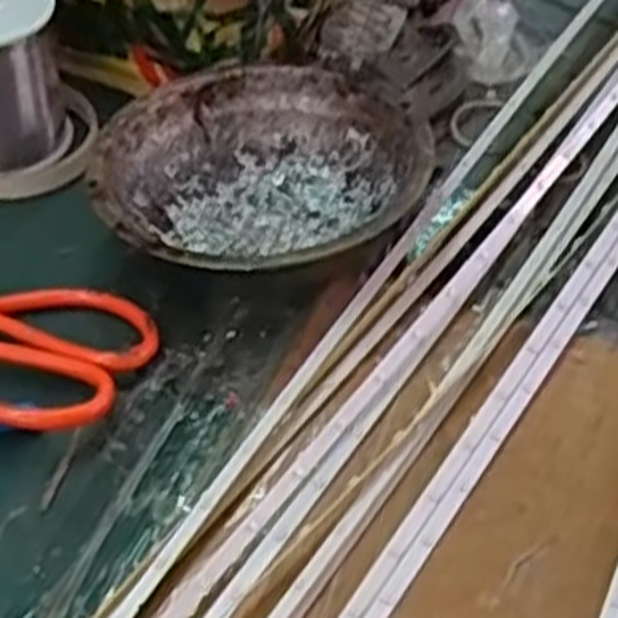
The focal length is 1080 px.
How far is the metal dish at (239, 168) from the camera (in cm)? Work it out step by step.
Opposite edges: (89, 166), (434, 166)
Actual size ≈ 13.4 cm
Size in pixels = 434 - 89 = 345 px
Depth = focal length × actual size / size in pixels = 1080 × 13.4 / 345 = 41.9 cm
